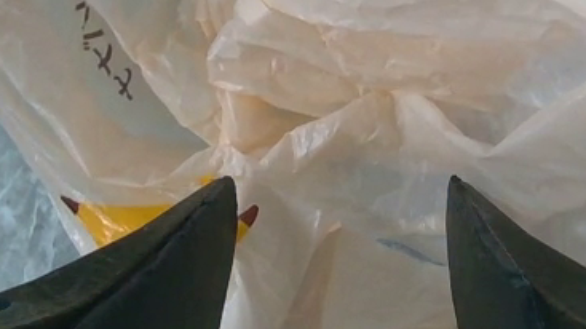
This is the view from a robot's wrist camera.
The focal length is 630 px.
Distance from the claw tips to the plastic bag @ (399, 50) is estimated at 3.8 centimetres.
